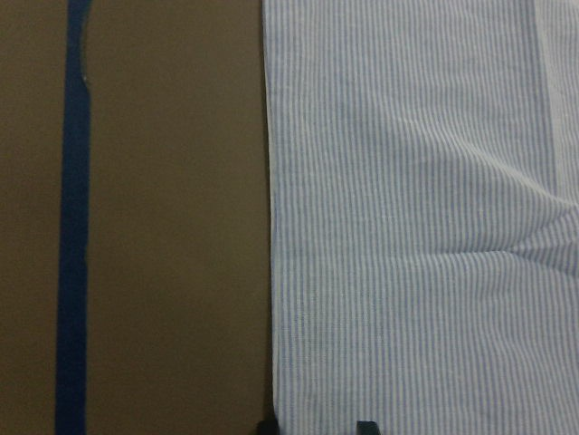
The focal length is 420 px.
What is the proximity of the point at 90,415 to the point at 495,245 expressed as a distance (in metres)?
0.175

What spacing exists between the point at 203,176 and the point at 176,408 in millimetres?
89

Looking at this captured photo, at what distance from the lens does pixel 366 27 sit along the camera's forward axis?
0.200 m

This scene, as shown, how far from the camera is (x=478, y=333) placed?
7.03 inches

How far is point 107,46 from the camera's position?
0.177 m

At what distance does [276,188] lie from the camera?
0.176m

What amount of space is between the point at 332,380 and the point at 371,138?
0.104 meters

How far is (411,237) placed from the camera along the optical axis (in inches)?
7.18

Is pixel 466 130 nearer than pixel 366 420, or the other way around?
pixel 366 420

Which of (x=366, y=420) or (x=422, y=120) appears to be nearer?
(x=366, y=420)

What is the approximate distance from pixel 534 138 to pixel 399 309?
105 millimetres

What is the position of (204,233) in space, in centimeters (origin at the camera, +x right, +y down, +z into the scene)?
(-3.4, 0.5, 16.8)

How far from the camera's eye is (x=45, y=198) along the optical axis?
6.36 inches

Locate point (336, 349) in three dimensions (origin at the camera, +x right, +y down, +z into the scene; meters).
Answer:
(0.019, 0.052, 0.169)

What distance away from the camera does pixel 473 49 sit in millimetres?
206

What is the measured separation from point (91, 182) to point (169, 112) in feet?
0.138

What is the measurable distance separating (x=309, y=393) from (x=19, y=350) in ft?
0.354

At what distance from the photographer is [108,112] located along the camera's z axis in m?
0.171

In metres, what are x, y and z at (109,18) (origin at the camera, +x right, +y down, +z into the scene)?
(-0.077, -0.086, 0.179)

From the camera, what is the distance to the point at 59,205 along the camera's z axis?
16.2 cm
